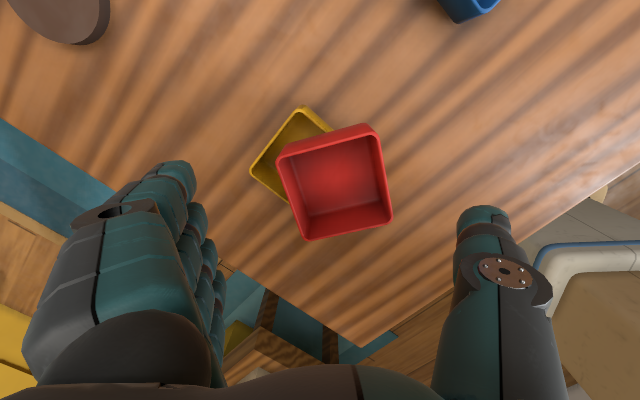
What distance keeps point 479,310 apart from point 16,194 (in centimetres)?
180.3

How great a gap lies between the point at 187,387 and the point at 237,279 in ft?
4.713

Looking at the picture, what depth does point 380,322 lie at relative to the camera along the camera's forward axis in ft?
1.439

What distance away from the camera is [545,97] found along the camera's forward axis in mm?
282

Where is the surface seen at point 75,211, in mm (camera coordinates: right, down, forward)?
(-1148, 54, 1199)

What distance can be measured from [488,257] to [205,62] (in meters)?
0.309

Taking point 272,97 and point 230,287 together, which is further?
point 230,287

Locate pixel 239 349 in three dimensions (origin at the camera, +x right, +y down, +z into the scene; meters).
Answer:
(-0.328, 0.610, 1.041)

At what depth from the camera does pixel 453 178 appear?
0.325m

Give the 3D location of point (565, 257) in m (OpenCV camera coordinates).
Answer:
(0.414, 0.097, 0.431)

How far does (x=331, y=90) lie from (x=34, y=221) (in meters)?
1.678

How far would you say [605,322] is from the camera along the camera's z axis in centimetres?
38.9

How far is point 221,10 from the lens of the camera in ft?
0.837

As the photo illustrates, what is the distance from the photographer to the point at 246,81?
0.282 metres

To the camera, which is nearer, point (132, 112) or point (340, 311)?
point (132, 112)

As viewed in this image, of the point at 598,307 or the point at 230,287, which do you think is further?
the point at 230,287

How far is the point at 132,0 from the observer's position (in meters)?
0.253

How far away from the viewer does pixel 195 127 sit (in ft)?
1.000

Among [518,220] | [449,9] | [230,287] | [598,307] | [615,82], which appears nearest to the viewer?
[449,9]

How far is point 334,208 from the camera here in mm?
287

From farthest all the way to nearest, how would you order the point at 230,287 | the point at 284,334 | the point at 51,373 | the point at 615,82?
the point at 284,334, the point at 230,287, the point at 615,82, the point at 51,373

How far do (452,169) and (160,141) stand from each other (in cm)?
36.3

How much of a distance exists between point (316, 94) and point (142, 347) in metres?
0.284
